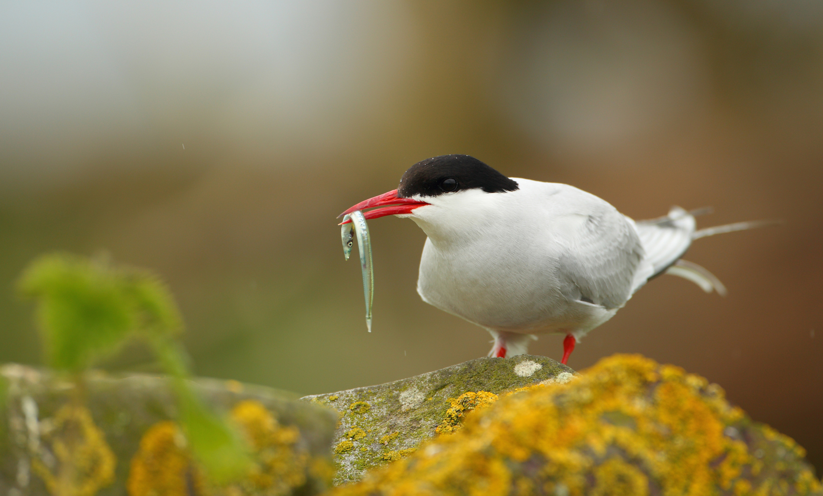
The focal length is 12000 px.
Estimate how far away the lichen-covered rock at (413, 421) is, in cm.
524.1
